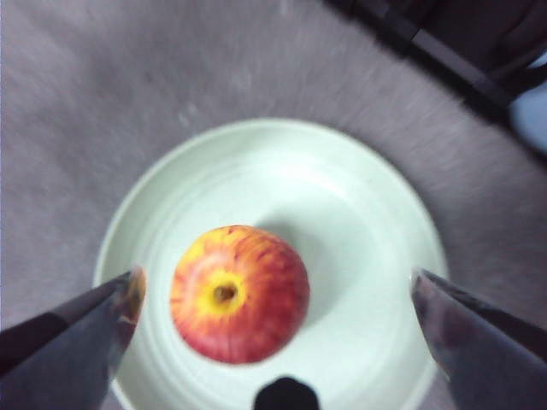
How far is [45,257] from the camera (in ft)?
0.835

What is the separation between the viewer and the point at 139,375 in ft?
0.740

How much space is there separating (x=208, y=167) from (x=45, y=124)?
12.5cm

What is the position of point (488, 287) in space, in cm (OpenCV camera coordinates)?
(12.3, 5.0, 23.0)

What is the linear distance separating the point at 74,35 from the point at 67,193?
11.7 cm

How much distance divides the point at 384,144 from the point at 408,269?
0.267 feet

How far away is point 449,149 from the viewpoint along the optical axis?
0.246 meters

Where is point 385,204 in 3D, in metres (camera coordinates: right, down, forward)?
(0.062, 0.000, 0.228)

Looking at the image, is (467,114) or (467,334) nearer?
(467,334)

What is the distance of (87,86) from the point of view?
0.895 feet

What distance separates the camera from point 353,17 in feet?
0.867

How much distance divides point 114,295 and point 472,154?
22.3 cm

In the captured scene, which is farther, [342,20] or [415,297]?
[342,20]

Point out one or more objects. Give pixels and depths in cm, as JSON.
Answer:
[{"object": "plate", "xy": [359, 214], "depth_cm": 23.9}, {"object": "apple", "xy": [240, 293], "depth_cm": 16.7}]

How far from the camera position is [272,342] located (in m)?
0.167

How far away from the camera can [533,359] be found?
8.1cm

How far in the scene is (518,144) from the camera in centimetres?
24.2
